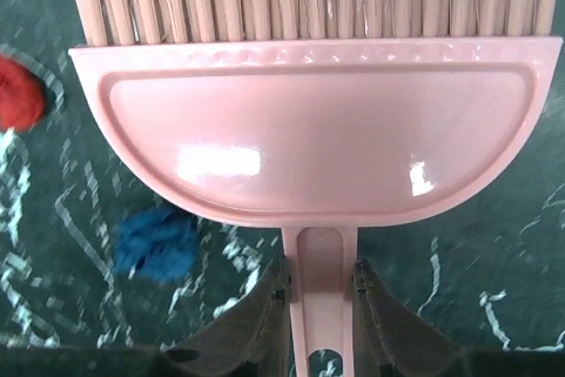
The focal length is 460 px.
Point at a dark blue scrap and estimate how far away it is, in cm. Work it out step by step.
Position in the image: (156, 244)
Edges: (116, 238), (198, 247)
Size in the image = sqrt((198 - 116)**2 + (247 - 238)**2) = 82 px
Real size ~ 4.1 cm
Depth = focal length * real size / size in the image = 460 * 4.1 / 82 = 23.0 cm
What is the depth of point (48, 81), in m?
0.211
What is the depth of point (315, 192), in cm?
12.8
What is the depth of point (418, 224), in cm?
20.8
